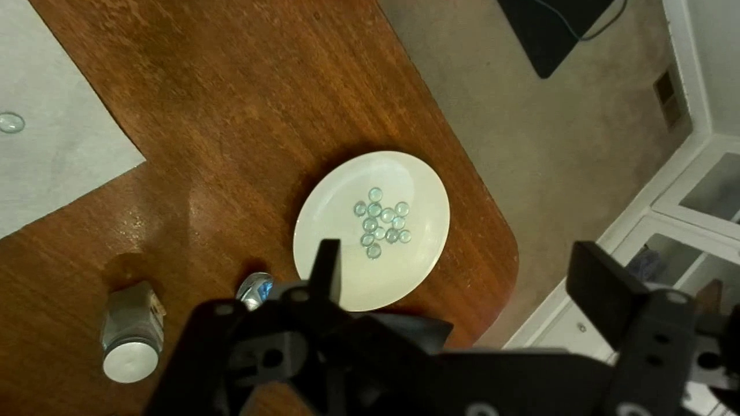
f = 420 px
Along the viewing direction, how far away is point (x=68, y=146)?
Looks like 38.7 centimeters.
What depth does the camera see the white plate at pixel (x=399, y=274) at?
About 58.8 centimeters.
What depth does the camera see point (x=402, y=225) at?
Around 57.0 centimeters.
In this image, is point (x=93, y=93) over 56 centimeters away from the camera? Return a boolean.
False
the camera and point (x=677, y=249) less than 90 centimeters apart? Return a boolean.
False
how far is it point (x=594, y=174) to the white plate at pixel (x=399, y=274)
approx 168.6 centimeters
